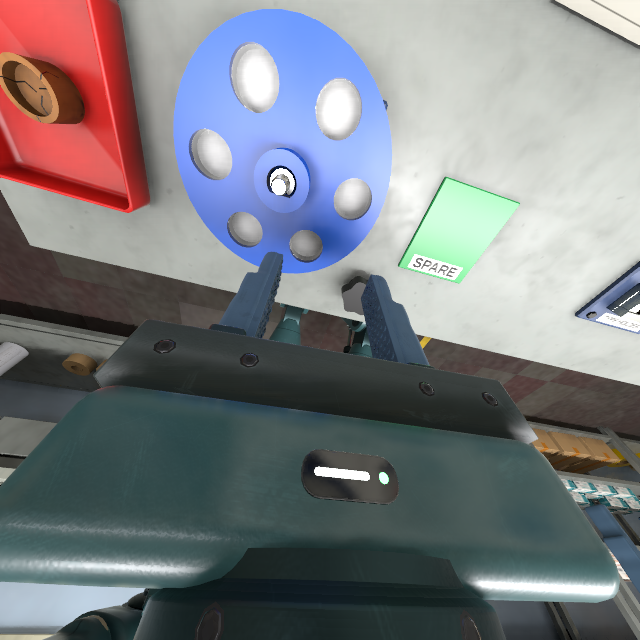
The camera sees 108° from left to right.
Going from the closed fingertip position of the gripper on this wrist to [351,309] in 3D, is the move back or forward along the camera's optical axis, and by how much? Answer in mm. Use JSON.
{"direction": "forward", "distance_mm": 115}

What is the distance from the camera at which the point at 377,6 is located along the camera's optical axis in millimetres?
147

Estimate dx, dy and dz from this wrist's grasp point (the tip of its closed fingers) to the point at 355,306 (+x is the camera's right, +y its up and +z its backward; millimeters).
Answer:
(38, -12, -113)

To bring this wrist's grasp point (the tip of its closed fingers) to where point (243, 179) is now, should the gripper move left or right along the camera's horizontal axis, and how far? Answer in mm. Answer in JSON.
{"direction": "left", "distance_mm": 54}

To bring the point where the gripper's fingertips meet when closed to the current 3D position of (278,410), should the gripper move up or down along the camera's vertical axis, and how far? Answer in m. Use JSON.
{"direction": "down", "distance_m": 0.048}

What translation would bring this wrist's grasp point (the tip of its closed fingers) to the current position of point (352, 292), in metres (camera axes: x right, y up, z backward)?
(0.033, 0.002, -0.101)

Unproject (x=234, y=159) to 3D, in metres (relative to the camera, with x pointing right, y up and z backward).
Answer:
(-0.055, 0.103, -0.147)

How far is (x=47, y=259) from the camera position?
1198 mm

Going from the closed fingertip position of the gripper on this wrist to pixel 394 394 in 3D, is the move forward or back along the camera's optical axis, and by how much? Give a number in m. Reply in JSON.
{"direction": "back", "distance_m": 0.088}

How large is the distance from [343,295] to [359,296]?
0.058 feet

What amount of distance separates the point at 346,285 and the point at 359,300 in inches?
0.88

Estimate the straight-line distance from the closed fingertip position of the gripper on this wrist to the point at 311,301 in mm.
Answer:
144

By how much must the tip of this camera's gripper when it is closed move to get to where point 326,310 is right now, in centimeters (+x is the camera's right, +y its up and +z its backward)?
(0.6, -1.5, -15.2)

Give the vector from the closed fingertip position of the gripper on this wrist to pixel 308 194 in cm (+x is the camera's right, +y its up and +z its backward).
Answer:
(-1.1, 5.9, -0.9)

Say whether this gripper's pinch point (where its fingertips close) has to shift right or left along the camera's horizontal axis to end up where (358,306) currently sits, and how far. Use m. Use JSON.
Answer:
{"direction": "right", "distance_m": 0.041}

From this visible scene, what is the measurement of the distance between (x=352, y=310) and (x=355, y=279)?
0.121 ft

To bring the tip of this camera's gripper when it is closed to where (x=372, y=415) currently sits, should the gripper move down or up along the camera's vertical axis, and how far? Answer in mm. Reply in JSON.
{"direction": "down", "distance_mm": 51}

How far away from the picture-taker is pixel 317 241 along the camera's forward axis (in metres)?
0.192

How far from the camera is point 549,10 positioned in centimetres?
14.7

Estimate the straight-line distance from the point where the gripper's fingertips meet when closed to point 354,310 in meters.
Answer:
0.123
